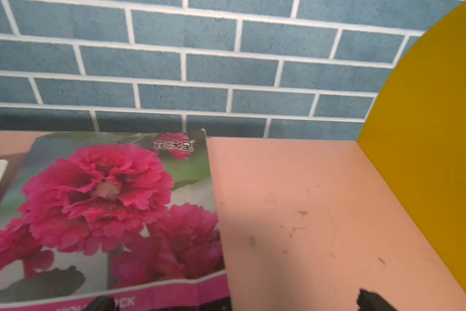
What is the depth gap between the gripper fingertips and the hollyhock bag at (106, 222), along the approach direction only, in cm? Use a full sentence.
Looking down the gripper's axis, the fingertips are behind the hollyhock bag at (106, 222) by 4.6 centimeters.

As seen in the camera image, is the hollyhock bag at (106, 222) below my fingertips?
No.

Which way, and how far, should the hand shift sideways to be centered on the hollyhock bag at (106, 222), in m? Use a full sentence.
Measured sideways from the fingers, the position of the hollyhock bag at (106, 222) is 0.069 meters left.

